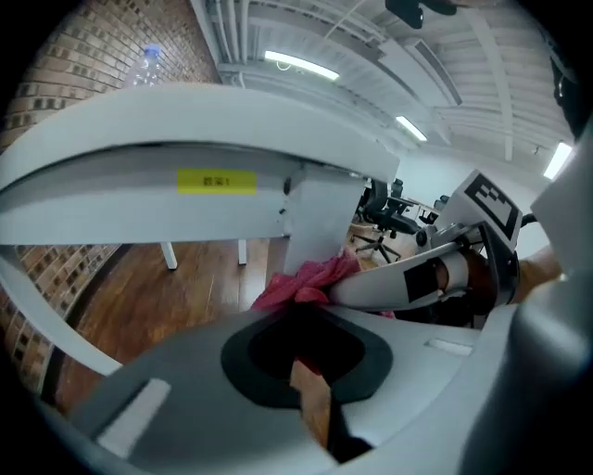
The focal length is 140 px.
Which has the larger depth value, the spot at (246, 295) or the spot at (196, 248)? The spot at (196, 248)
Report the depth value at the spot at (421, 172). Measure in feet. Approximately 9.7 ft
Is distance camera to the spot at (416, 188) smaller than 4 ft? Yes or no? No
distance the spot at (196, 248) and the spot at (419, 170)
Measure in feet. Approximately 16.4 ft
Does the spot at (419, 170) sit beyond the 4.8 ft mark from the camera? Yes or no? Yes
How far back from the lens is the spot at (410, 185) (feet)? Approximately 10.8 ft
